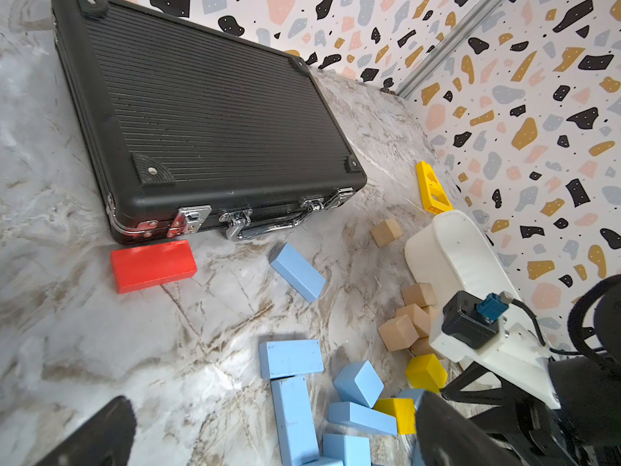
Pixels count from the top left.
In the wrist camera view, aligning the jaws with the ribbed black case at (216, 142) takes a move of 51 mm left and 53 mm up.
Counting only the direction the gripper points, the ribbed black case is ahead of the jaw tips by 198 mm.
